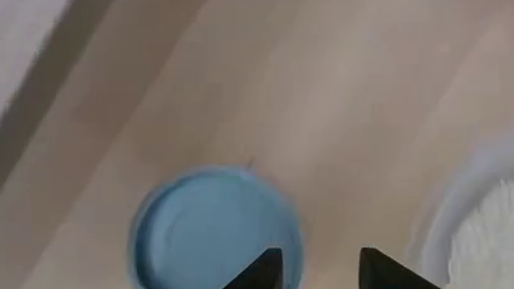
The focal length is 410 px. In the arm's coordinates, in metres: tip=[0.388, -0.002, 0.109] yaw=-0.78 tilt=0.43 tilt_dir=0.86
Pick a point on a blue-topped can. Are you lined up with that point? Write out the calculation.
Blue-topped can: pixel (211, 241)
Where the gripper would land: (308, 245)
Offset right in the image ≈ -0.037 m
Offset up in the image ≈ 0.006 m
Image right, in the arm's axes = (cos(yaw), sin(yaw)) = (cos(-0.78), sin(-0.78)) = (0.711, -0.703)
Image up, in the arm's axes = (-sin(yaw), cos(yaw)) = (0.703, 0.711)
Move = offset right × image right + offset up × image up = -0.037 × (0.711, -0.703) + 0.006 × (0.703, 0.711) = (-0.022, 0.030) m
Target = tip + move = (0.388, -0.002) + (-0.022, 0.030) = (0.366, 0.028) m
Distance to move = √((-0.022)² + 0.030²) = 0.037 m
Lined up (within 0.02 m)? 0.037 ≥ 0.02, so no
